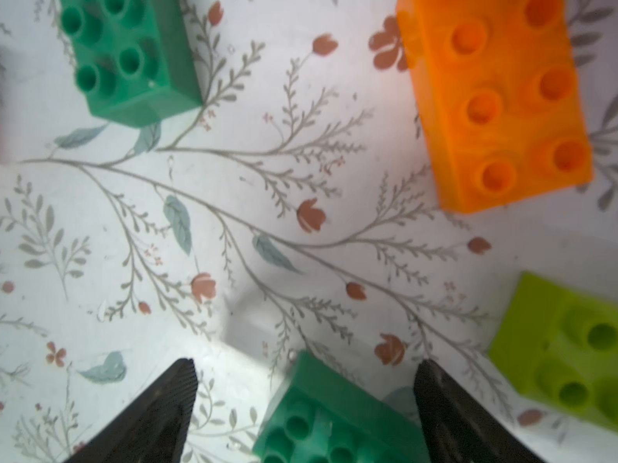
The scene depth at the lime green studded plastic brick near (586, 356) is 70 millimeters.
For the TCP to aim directly at the dark green lego brick near (136, 78), the required in-plane correction is 53 millimeters left and 90 millimeters up.
To line up with the lime green studded plastic brick near (586, 356), the gripper must shift right.
Along the camera's viewing axis, the dark green lego brick near (136, 78) is 80 millimeters out.
Seen from the wrist camera, the lime green studded plastic brick near (586, 356) sits off the gripper axis vertically, at 27 millimeters up.
